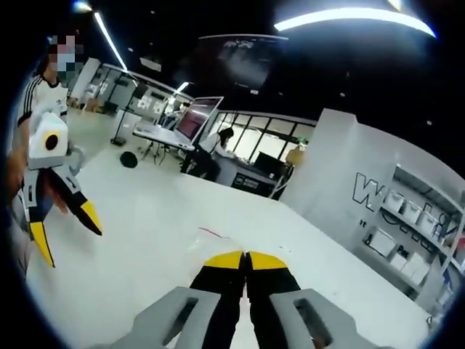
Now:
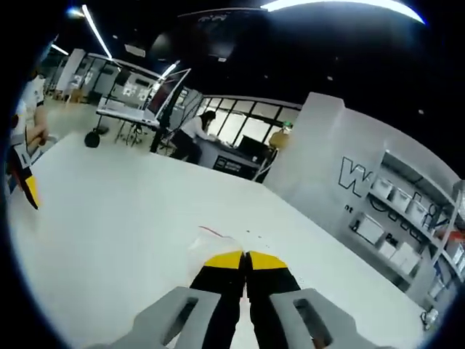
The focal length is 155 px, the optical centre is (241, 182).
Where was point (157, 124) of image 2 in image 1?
[192, 149]
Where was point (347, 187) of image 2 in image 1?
[361, 202]
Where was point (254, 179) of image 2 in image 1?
[271, 196]
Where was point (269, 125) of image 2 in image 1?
[285, 141]
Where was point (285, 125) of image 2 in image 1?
[300, 141]
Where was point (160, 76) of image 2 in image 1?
[175, 90]
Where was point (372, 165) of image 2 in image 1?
[384, 179]
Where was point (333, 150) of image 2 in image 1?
[347, 166]
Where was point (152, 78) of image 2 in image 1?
[167, 92]
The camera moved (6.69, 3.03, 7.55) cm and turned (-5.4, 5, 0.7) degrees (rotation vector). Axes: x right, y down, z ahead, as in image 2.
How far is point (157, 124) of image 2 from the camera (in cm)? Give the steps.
Match in image 1: (192, 149)
Lens distortion: too large to triangulate
Depth by eye ≈ 50.5 cm
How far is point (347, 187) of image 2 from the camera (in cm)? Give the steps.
Match in image 1: (361, 202)
Lens distortion: too large to triangulate
Depth by eye ≈ 209.0 cm
